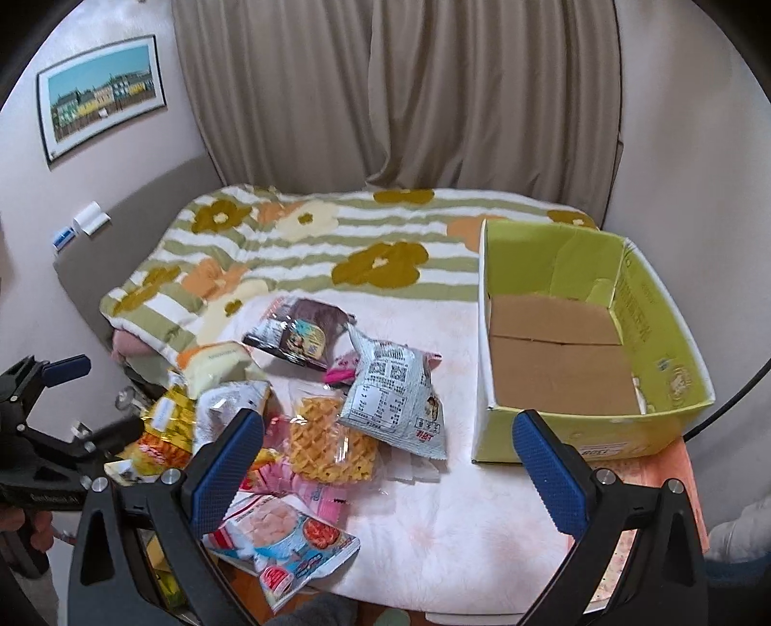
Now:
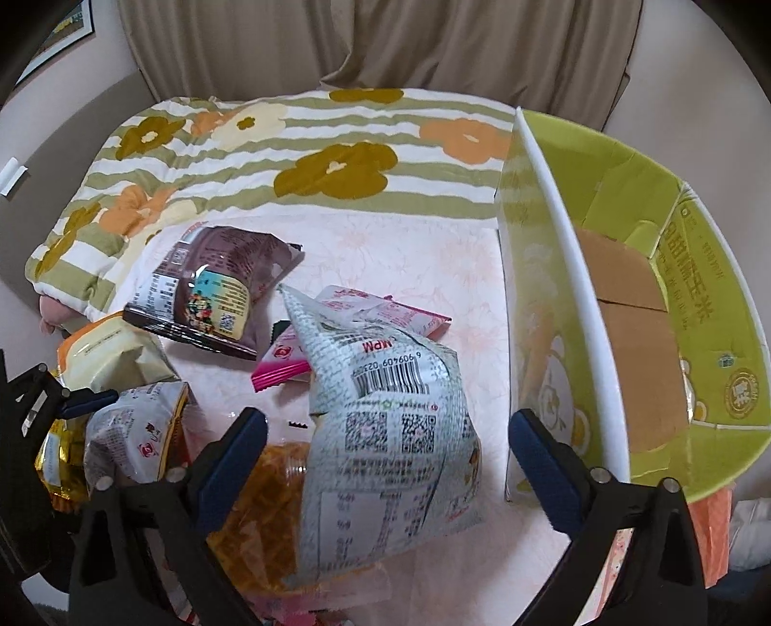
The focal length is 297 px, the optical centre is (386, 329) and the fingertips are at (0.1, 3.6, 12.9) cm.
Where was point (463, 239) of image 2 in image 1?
[456, 311]
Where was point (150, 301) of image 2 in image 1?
[264, 333]
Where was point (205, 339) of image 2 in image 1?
[296, 357]
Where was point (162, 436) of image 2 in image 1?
[258, 407]
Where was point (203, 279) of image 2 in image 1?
[299, 325]
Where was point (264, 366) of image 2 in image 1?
[332, 370]
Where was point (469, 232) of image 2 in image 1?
[461, 307]
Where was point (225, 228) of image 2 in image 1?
[310, 300]
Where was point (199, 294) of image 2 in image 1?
[297, 332]
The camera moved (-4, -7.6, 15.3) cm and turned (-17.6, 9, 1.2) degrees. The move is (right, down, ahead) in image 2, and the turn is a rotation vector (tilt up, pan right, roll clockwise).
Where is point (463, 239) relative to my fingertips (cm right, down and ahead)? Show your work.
Same point in image 1: (456, 311)
Lens distortion: small
Corrected for the turn = (456, 311) rotated by (17.6, -9, -1.2) degrees = (409, 215)
Parallax in x = 409 - 463 = -54 px
Pixels from centre = 409 - 386 = 23 px
Depth = (focal length × move right - pixels from centre × move ahead) / parallax = (297 × (-4) - 23 × 15.3) / (-54) = (-1188 - 351.9) / (-54) = -1539.9 / (-54) = 28.5 cm
Right of the camera ≈ 7.9 cm
Down from the camera ≈ -9.2 cm
From the fingertips = (right, down, depth) - fingertips = (7.9, -9.2, 28.5) - (0.1, 3.6, 12.9) = (7.8, -12.8, 15.6) cm
Between the fingers? no
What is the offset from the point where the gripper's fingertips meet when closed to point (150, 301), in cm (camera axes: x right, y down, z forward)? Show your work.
Same point in image 1: (264, 333)
Lens distortion: too large to triangulate
Depth ≈ 16.6 cm
Right of the camera ≈ -17.4 cm
Down from the camera ≈ -2.0 cm
From the fingertips = (right, down, depth) - fingertips = (-17.4, -2.0, 16.6) - (0.1, 3.6, 12.9) = (-17.5, -5.6, 3.7) cm
Between the fingers? no
